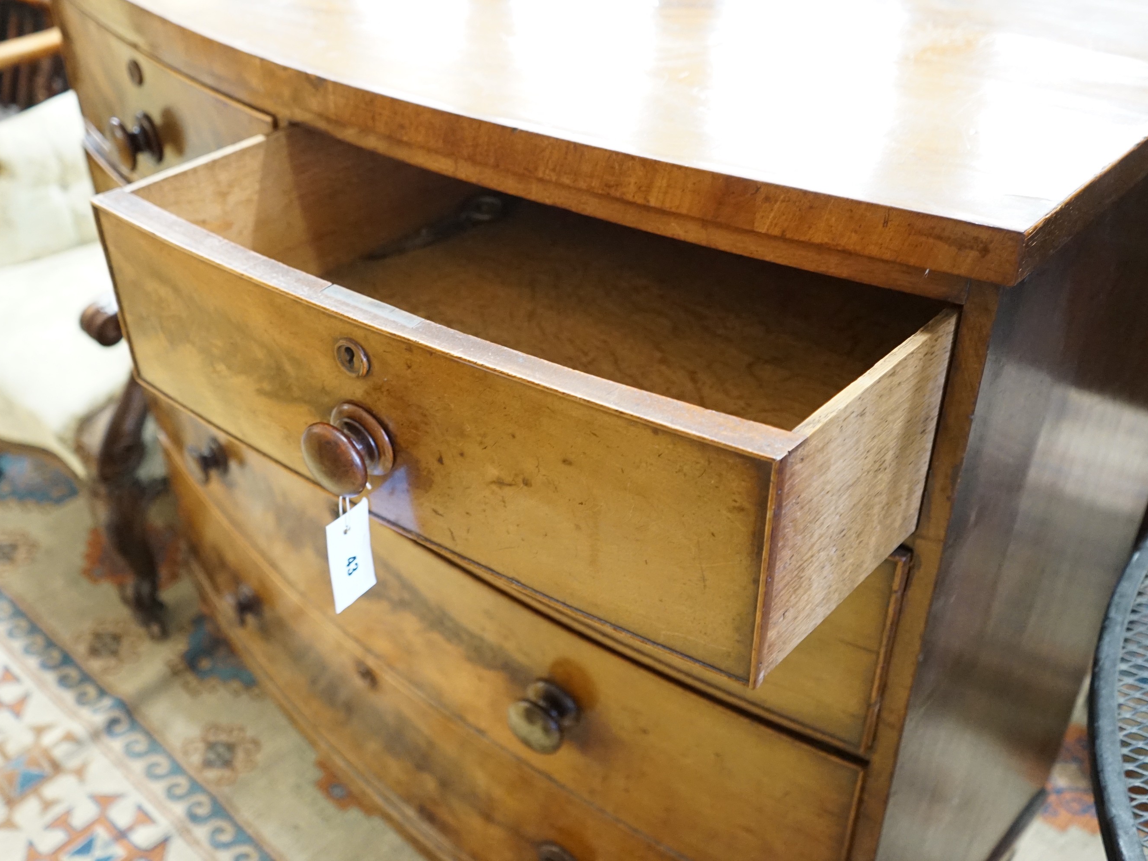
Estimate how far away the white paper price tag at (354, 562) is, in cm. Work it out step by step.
Endpoints: (364, 497), (338, 613)
Actual size ≈ 6.7 cm
Size in the image = √((364 − 338)² + (613 − 497)²) = 119 px
Focal length ≈ 1100 px
Depth = focal length × actual size ÷ size in the image = 1100 × 6.7 ÷ 119 = 61.9 cm
